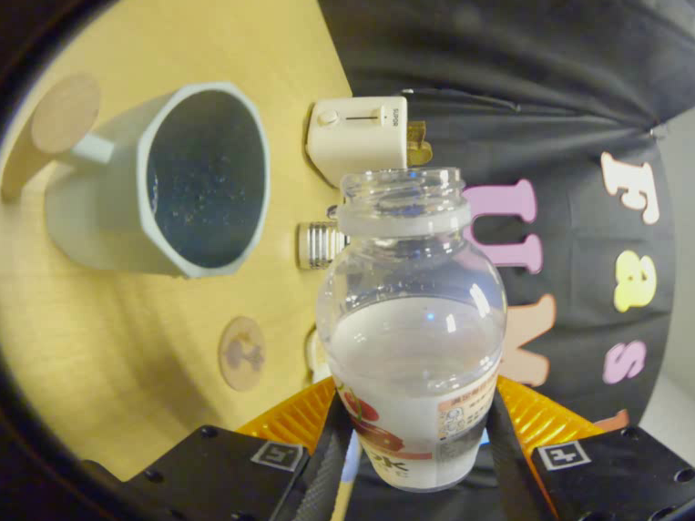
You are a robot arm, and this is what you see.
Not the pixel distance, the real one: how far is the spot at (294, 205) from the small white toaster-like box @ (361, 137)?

151 millimeters

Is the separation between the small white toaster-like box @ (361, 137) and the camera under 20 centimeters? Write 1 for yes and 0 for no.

0

